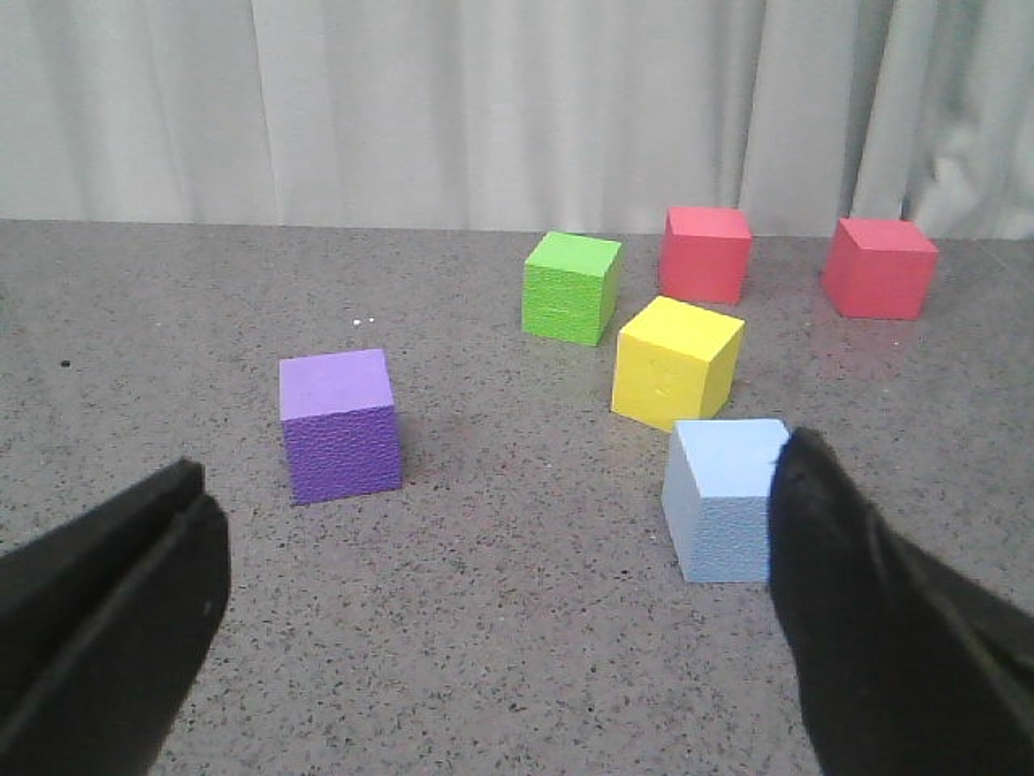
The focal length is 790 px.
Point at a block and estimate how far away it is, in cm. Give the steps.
Position in the image: (340, 421)
Edge pixels: (328, 354), (350, 495)
Size in the image = sqrt((350 - 328)^2 + (495 - 354)^2) = 143 px
Physical size: about 8.2 cm
Distance from the camera = focal length * physical size / size in the image = 790 * 8.2 / 143 = 45.3 cm
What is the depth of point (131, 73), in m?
0.693
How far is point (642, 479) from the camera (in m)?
0.468
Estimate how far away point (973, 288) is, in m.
0.687
